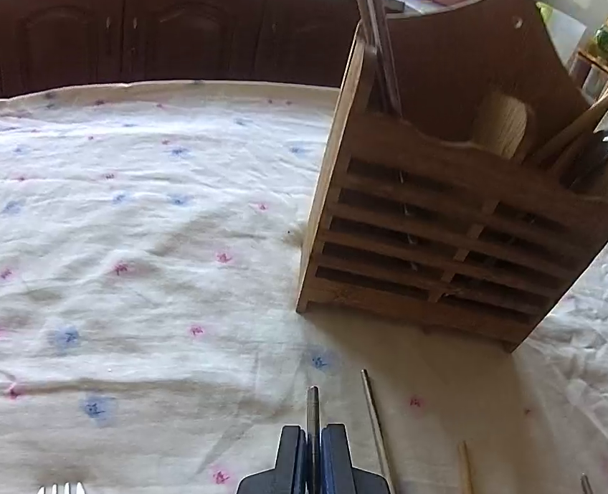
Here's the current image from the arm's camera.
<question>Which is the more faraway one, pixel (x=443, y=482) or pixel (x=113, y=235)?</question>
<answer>Pixel (x=113, y=235) is the more distant one.</answer>
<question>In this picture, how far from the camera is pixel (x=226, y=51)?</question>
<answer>I'd estimate 1080 mm.</answer>
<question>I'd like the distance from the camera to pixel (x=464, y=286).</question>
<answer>The depth is 218 mm.</answer>
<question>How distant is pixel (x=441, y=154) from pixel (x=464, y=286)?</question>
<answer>Around 79 mm, point to point.</answer>
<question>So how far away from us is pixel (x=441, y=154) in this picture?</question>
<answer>Estimated at 170 mm.</answer>
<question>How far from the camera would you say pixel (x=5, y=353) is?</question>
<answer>It's 174 mm away.</answer>
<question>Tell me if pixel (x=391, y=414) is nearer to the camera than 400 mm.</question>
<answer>yes</answer>
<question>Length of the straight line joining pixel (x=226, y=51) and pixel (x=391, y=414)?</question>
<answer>It's about 1095 mm.</answer>
